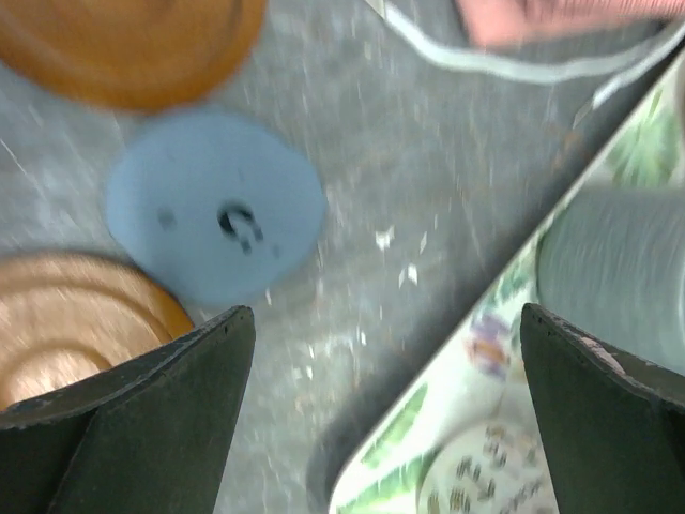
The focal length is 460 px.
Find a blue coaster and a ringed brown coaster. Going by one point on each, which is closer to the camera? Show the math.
Blue coaster: pixel (217, 202), depth ≈ 20.2 cm
Ringed brown coaster: pixel (126, 54), depth ≈ 17.5 cm
Comparison: 17.5 < 20.2
Closer: ringed brown coaster
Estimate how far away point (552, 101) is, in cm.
27.2
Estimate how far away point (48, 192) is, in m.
0.176
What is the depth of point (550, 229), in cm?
27.2
